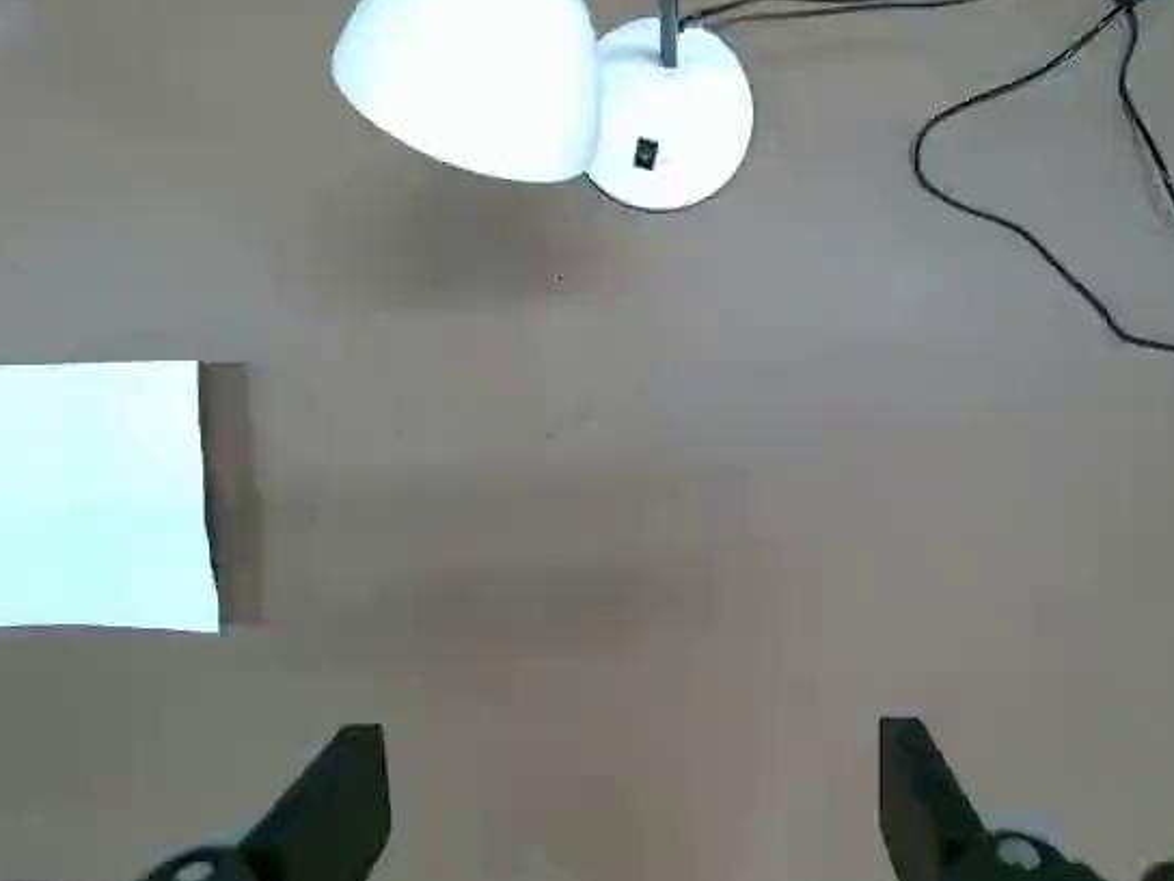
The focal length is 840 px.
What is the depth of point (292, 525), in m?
0.66
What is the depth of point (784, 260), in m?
0.64
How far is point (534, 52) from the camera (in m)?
0.32
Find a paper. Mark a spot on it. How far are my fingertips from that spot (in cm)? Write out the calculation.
Where the fingertips would meet: at (641, 726), depth ≈ 15.6 cm
Paper: at (102, 543), depth ≈ 66.4 cm
Ahead = object depth - fingertip depth = 66.4 - 15.6 = 50.8 cm
Right of the fingertips ≈ -46.0 cm
Down from the fingertips ≈ 3.3 cm
Distance = sqrt(ahead^2 + right^2 + down^2) = sqrt(50.8^2 + (-46.0)^2 + 3.3^2) = 68.6 cm
